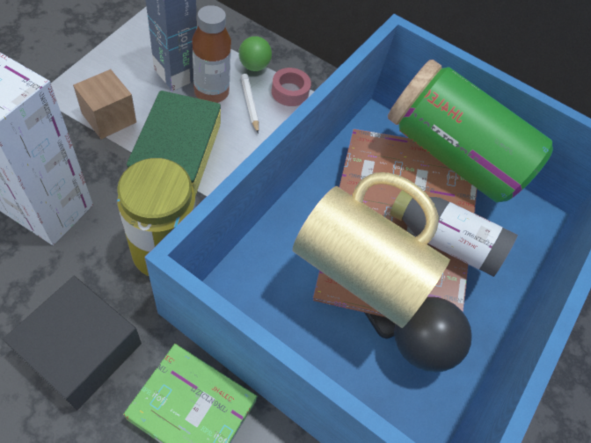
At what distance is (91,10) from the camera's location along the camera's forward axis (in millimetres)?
728

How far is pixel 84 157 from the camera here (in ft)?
1.973

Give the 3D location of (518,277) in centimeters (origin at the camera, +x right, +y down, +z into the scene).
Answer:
(24.0, 6.0, 59.2)

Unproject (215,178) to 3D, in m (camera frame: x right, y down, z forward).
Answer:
(-0.091, -0.049, 0.609)

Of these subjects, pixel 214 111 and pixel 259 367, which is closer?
pixel 259 367

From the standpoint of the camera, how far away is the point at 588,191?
60.9 centimetres

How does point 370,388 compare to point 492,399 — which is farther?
point 370,388

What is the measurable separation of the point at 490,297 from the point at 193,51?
42.4cm

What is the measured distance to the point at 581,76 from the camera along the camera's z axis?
0.815 metres

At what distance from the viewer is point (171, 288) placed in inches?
17.07

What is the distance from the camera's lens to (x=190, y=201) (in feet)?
1.516

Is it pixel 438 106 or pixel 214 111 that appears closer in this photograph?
pixel 438 106

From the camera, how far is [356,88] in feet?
2.011

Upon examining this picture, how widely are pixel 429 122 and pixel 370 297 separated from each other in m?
0.203

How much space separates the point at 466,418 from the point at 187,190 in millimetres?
323

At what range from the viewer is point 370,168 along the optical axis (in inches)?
23.64

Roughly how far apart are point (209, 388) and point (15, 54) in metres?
0.499
